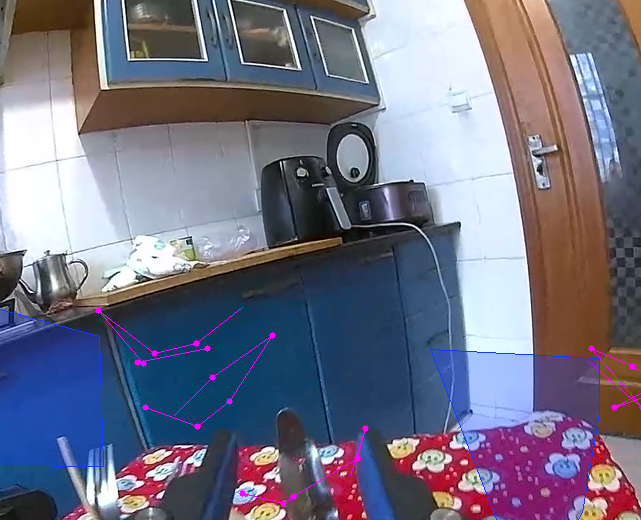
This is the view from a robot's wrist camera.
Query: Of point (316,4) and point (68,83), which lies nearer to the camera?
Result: point (68,83)
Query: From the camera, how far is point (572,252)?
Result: 1173 millimeters
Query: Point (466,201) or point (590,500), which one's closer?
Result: point (590,500)
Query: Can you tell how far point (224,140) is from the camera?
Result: 1442 millimeters
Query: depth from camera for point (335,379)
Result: 1035 millimeters
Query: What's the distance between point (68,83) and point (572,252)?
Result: 1692 millimeters
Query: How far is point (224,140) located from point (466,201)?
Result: 898 millimeters
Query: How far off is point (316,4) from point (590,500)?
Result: 1661 millimeters
